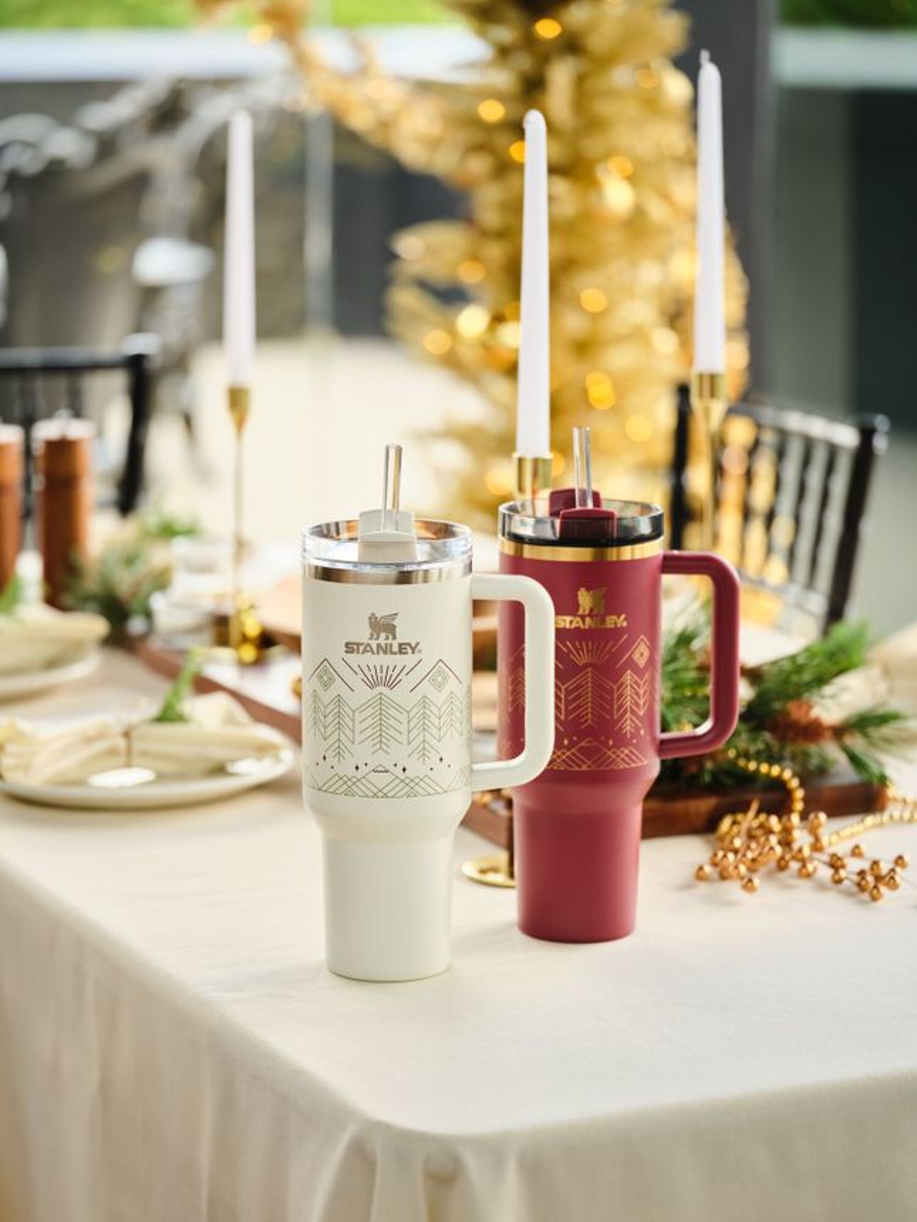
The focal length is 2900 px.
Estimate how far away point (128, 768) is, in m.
2.10
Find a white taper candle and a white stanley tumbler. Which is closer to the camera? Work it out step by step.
White taper candle: at (533, 299), depth ≈ 187.9 cm
White stanley tumbler: at (401, 723), depth ≈ 168.1 cm
Compare the depths: 168.1 < 187.9
Closer to the camera: white stanley tumbler
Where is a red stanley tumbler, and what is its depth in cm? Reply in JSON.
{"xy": [600, 702], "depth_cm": 175.9}
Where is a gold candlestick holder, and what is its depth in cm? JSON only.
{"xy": [239, 597], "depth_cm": 248.8}
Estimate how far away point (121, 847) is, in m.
1.99
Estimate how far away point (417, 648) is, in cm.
167.9
